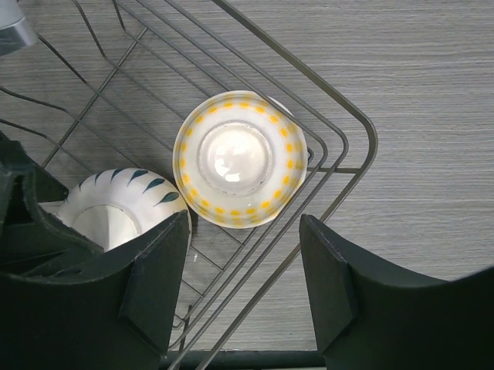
What advance is still needed to bring the fingertips level with the dish rack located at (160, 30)?
[1] 221 mm
[2] 118 mm

1

Measure how far the yellow sun-patterned bowl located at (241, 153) is from the gripper's fingertips.
[1] 59 mm
[2] 30 mm
[3] 42 mm
[4] 82 mm

4

gripper to the dish rack: go left or go right?
[1] left
[2] right

1

